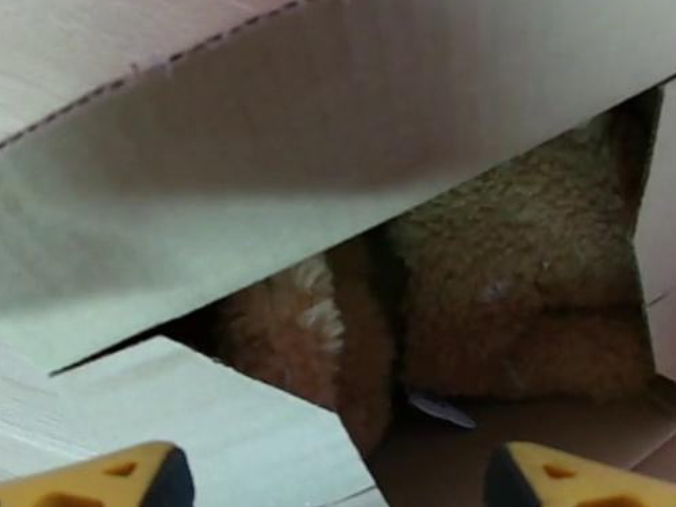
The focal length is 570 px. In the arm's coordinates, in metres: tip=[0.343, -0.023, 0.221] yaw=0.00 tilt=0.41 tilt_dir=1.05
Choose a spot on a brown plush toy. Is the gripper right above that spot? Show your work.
Brown plush toy: at (304, 330)
Going straight down, the gripper lands at: (292, 340)
Offset right in the image ≈ 0.004 m
Offset up in the image ≈ 0.002 m
Image right, in the arm's axes = (cos(yaw), sin(yaw)) = (cos(0.00), sin(0.00)) = (1.000, 0.000)
Image up, in the arm's axes = (-sin(yaw), cos(yaw)) = (0.000, 1.000)
Move = offset right × image right + offset up × image up = 0.004 × (1.000, 0.000) + 0.002 × (0.000, 1.000) = (0.004, 0.002) m
New position = tip + move = (0.343, -0.023) + (0.004, 0.002) = (0.347, -0.021) m
Length of the move = √(0.004² + 0.002²) = 0.004 m
Lined up (within 0.02 m)? 0.004 < 0.02, so yes
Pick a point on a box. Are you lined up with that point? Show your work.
Box: at (218, 165)
Going straight down, the gripper lands at: (292, 340)
Offset right in the image ≈ -0.019 m
Offset up in the image ≈ 0.051 m
Image right, in the arm's axes = (cos(yaw), sin(yaw)) = (cos(0.00), sin(0.00)) = (1.000, 0.000)
Image up, in the arm's axes = (-sin(yaw), cos(yaw)) = (0.000, 1.000)
Move = offset right × image right + offset up × image up = -0.019 × (1.000, 0.000) + 0.051 × (0.000, 1.000) = (-0.019, 0.051) m
New position = tip + move = (0.343, -0.023) + (-0.019, 0.051) = (0.324, 0.028) m
Length of the move = √((-0.019)² + 0.051²) = 0.054 m
Lined up (within 0.02 m)? 0.054 ≥ 0.02, so no
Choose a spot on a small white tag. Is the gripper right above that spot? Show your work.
Small white tag: at (436, 407)
Going straight down, the gripper lands at: (292, 340)
Offset right in the image ≈ 0.071 m
Offset up in the image ≈ -0.063 m
Image right, in the arm's axes = (cos(yaw), sin(yaw)) = (cos(0.00), sin(0.00)) = (1.000, 0.000)
Image up, in the arm's axes = (-sin(yaw), cos(yaw)) = (0.000, 1.000)
Move = offset right × image right + offset up × image up = 0.071 × (1.000, 0.000) + (-0.063) × (0.000, 1.000) = (0.071, -0.063) m
New position = tip + move = (0.343, -0.023) + (0.071, -0.063) = (0.414, -0.086) m
Length of the move = √(0.071² + (-0.063)²) = 0.095 m
Lined up (within 0.02 m)? 0.095 ≥ 0.02, so no
